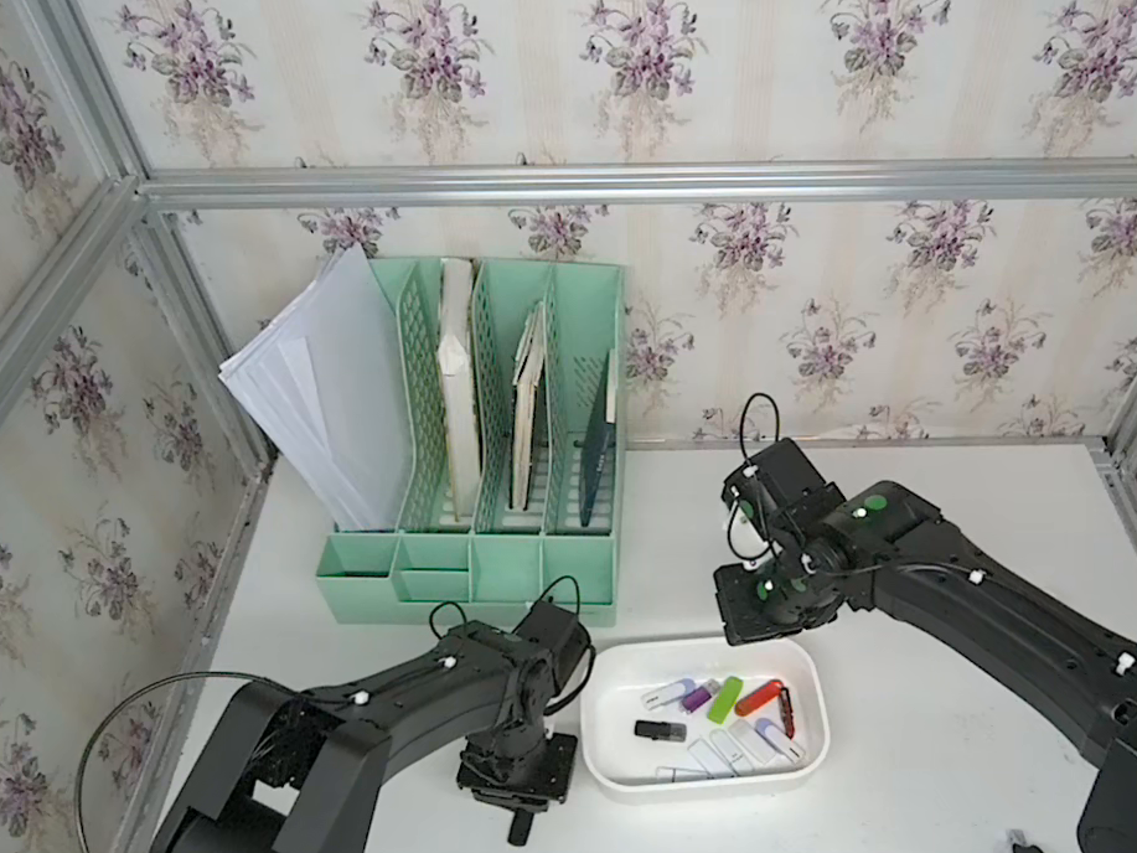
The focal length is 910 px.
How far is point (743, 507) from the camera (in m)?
0.706
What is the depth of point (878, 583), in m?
0.609
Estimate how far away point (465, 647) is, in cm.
66.9
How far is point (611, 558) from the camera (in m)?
1.016
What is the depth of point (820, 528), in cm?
62.6
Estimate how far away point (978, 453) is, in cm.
124.2
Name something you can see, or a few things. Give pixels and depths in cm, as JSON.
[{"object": "beige notebook in organizer", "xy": [526, 422], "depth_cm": 103.4}, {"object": "white book in organizer", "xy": [463, 425], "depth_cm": 101.1}, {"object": "white paper stack", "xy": [349, 424], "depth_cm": 99.4}]
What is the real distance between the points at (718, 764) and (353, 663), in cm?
44.5
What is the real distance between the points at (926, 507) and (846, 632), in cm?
36.9
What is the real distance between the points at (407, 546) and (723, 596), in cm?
43.5
